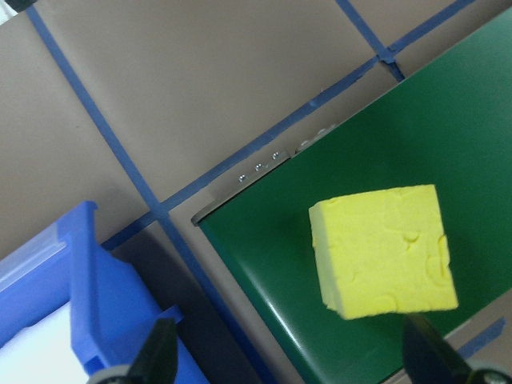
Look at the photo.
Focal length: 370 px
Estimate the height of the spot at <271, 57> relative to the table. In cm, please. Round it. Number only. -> 0
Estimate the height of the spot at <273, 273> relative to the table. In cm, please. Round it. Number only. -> 7
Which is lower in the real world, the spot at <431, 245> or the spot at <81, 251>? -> spot at <81, 251>
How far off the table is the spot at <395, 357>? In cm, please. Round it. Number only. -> 7
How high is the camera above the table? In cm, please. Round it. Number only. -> 31
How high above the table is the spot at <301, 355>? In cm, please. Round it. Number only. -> 7
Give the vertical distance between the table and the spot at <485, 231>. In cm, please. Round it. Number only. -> 7
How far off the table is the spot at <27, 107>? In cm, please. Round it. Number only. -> 0
